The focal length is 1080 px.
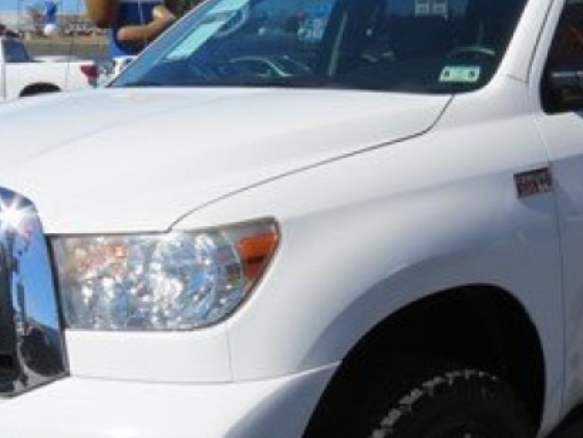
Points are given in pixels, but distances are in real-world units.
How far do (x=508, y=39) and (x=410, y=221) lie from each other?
81cm

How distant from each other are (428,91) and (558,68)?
439mm

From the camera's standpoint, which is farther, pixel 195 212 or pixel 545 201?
pixel 545 201

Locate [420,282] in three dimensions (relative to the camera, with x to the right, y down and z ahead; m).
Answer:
(0.28, 0.14, 2.33)

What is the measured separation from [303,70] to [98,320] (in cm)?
129

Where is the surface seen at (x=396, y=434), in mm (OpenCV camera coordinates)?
(222, 456, 2273)

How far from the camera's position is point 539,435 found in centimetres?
284

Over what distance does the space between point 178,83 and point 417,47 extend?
31.1 inches

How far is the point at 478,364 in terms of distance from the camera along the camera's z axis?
2689mm

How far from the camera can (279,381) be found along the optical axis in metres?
2.07

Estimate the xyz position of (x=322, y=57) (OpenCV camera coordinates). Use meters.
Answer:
(0.09, -0.48, 3.22)

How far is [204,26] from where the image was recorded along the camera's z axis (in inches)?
153

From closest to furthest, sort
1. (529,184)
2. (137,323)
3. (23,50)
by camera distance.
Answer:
1. (137,323)
2. (529,184)
3. (23,50)

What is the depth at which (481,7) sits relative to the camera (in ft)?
9.97

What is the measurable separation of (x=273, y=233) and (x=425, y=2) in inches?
53.3

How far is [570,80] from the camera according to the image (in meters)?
2.87

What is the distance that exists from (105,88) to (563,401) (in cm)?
173

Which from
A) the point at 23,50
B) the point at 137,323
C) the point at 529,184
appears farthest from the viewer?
the point at 23,50

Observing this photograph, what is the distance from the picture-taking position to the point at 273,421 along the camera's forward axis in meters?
2.05

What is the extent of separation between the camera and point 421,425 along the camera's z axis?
2327mm

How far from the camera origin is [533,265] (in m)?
2.62

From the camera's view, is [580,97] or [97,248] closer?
[97,248]
